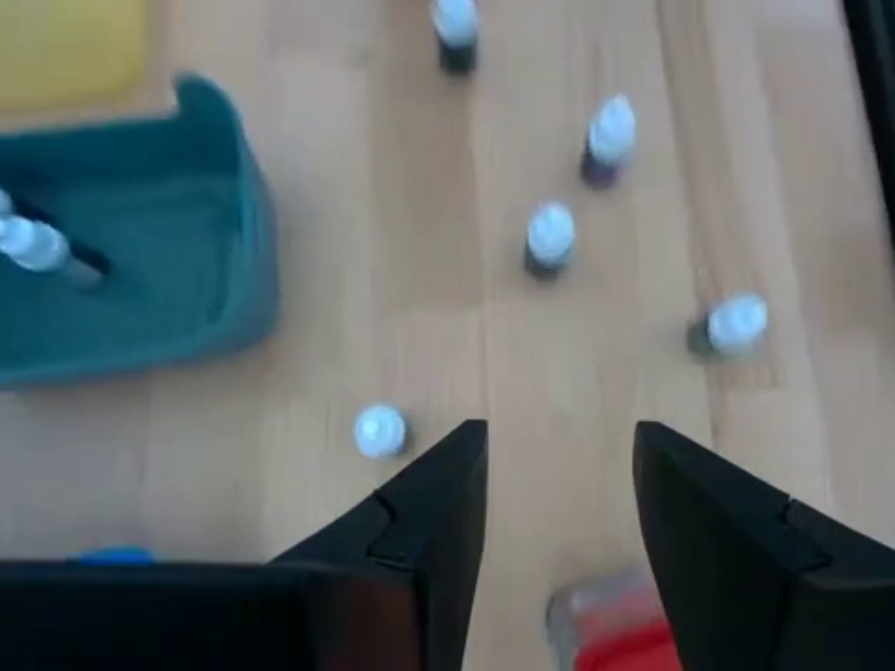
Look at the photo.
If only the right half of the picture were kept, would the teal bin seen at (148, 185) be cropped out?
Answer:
Yes.
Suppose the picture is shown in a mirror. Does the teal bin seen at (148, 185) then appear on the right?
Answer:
Yes.
